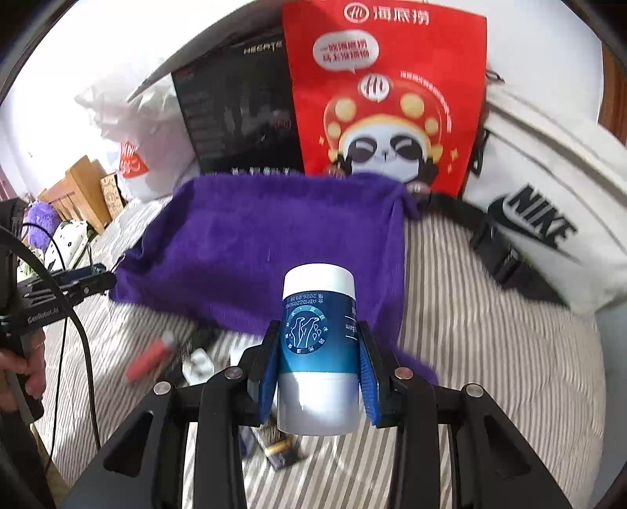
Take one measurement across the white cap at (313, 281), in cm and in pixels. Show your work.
True span ≈ 3.2 cm
Opposite edges: (284, 281), (354, 281)
Span in the image = 354 − 284 = 70 px
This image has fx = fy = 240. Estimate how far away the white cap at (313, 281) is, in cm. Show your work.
Depth = focal length × true span ÷ span in the image = 240 × 3.2 ÷ 70 = 11.0 cm
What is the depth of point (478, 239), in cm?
23.2
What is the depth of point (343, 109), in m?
0.24
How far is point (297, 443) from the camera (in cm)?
14.5
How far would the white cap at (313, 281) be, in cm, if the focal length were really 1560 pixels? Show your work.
Depth = focal length × true span ÷ span in the image = 1560 × 3.2 ÷ 70 = 71.3 cm
